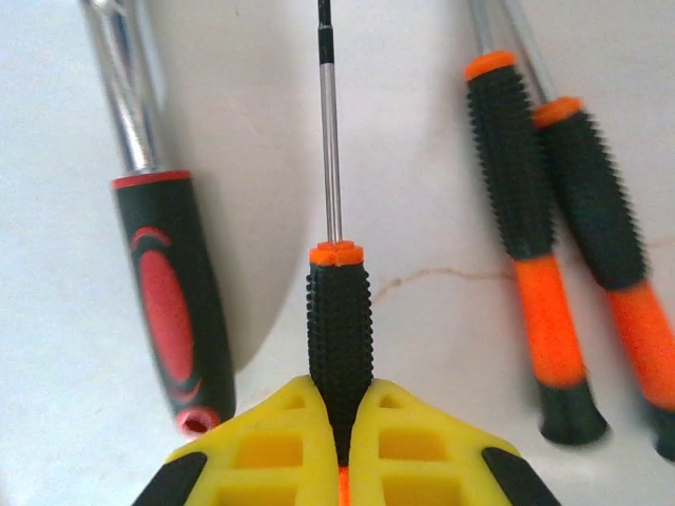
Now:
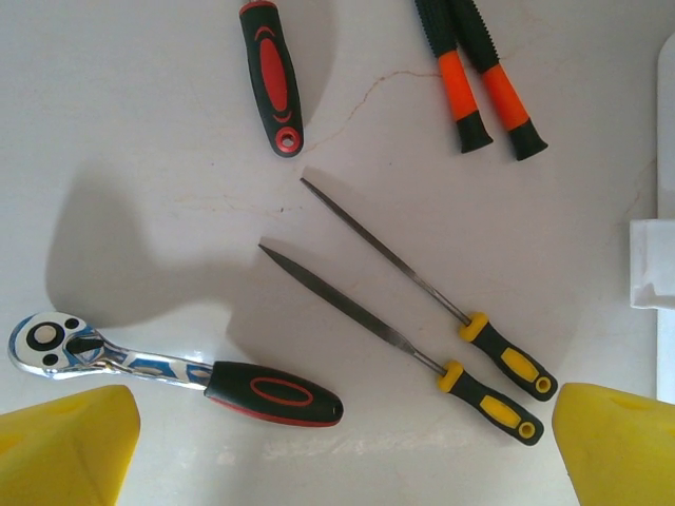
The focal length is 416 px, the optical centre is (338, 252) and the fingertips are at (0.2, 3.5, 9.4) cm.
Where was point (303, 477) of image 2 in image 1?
out of view
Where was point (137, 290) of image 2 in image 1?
out of view
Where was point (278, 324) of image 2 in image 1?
out of view
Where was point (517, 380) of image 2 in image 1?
out of view
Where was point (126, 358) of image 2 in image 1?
out of view
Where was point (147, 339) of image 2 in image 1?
out of view
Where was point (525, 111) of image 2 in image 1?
out of view
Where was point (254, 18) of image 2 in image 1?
[133, 209]
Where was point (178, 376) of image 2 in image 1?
out of view
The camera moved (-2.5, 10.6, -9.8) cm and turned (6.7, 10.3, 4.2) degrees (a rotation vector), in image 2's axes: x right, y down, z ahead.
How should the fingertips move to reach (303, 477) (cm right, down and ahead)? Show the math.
In image 1: out of view, so can't triangulate
Estimated depth ≈ 21.2 cm
Right of the camera = (x - centre x) · depth / focal length = (303 - 338) · 21.2 / 416 = -1.8 cm
Down from the camera = (y - centre y) · depth / focal length = (477 - 252) · 21.2 / 416 = 11.5 cm
Offset = (right, down, depth) - fingertips = (-1.8, 11.5, 21.2) - (0.2, 3.5, 9.4) = (-2.0, 8.0, 11.8) cm
Between the fingers? no
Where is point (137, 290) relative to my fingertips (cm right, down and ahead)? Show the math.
In image 1: out of view, so can't triangulate
Estimated depth ≈ 19.4 cm
Right of the camera = (x - centre x) · depth / focal length = (137 - 338) · 19.4 / 416 = -9.4 cm
Down from the camera = (y - centre y) · depth / focal length = (290 - 252) · 19.4 / 416 = 1.8 cm
Offset = (right, down, depth) - fingertips = (-9.4, 1.8, 19.4) - (0.2, 3.5, 9.4) = (-9.6, -1.7, 10.0) cm
Between the fingers? no
